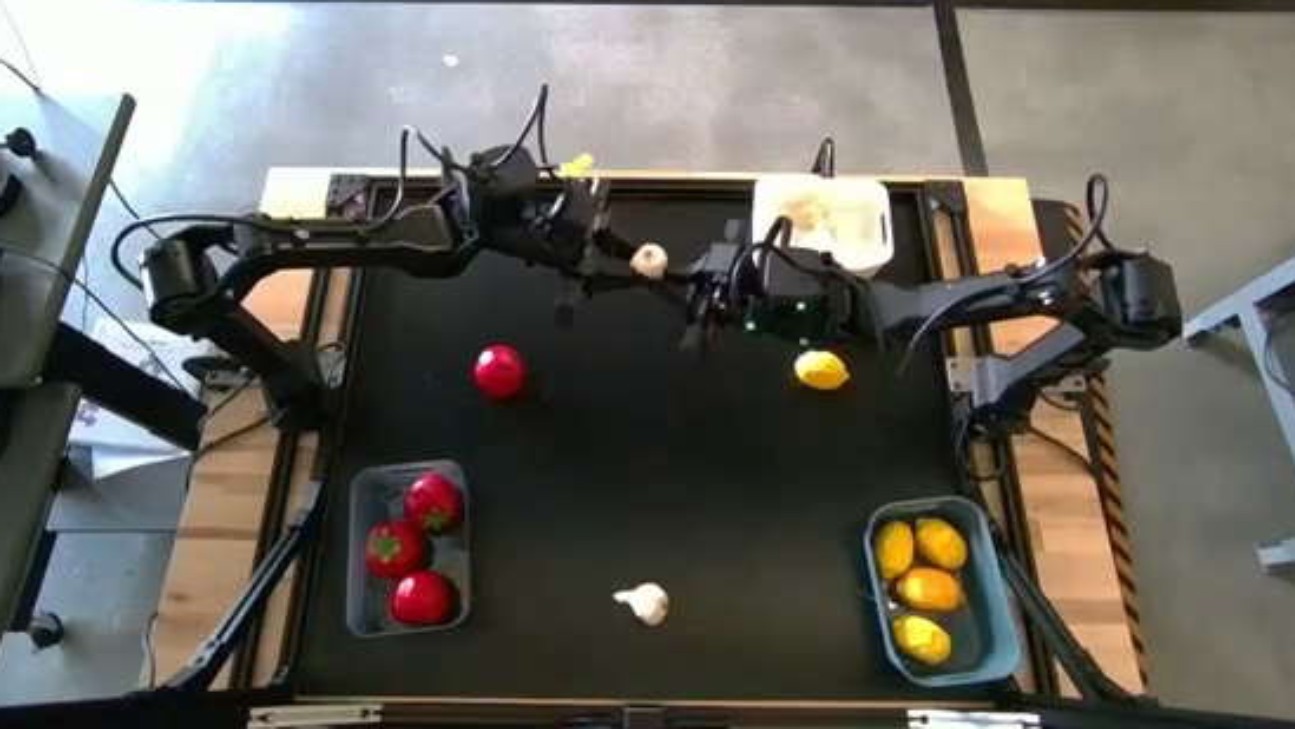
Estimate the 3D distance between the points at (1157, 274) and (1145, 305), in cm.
3.4
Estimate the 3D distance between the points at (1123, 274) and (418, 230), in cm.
69.0
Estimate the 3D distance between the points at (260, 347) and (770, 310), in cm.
55.6
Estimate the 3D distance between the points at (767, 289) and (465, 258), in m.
0.328
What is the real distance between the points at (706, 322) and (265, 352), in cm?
49.0
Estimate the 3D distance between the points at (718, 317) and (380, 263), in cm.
36.5
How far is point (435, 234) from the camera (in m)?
0.798
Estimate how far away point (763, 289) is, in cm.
81.6
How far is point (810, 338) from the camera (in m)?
0.805
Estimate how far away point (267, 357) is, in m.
0.843
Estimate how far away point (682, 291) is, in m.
0.844
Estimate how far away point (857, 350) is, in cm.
77.8
